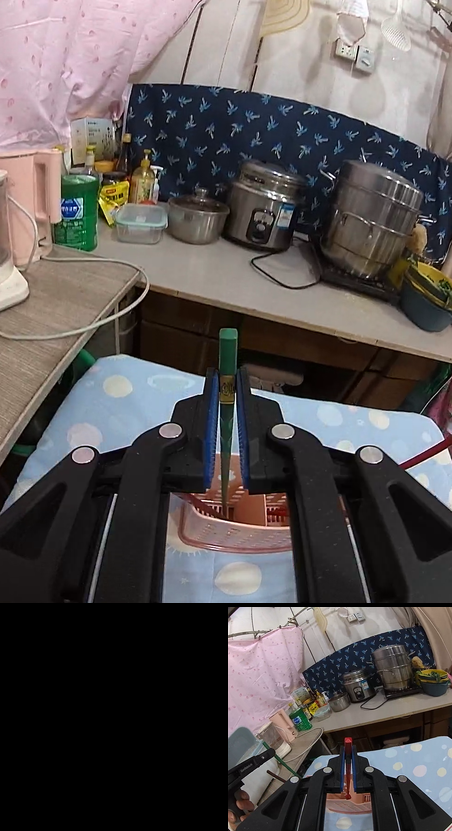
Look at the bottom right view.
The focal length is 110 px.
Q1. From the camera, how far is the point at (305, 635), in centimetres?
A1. about 99.9 centimetres

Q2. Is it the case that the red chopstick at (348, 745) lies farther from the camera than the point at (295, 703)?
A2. no

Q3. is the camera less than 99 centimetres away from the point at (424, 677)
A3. yes

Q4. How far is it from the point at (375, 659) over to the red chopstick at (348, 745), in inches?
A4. about 28.7 inches

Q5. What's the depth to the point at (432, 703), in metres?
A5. about 0.437 metres

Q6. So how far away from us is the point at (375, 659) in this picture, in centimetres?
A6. about 63.3 centimetres

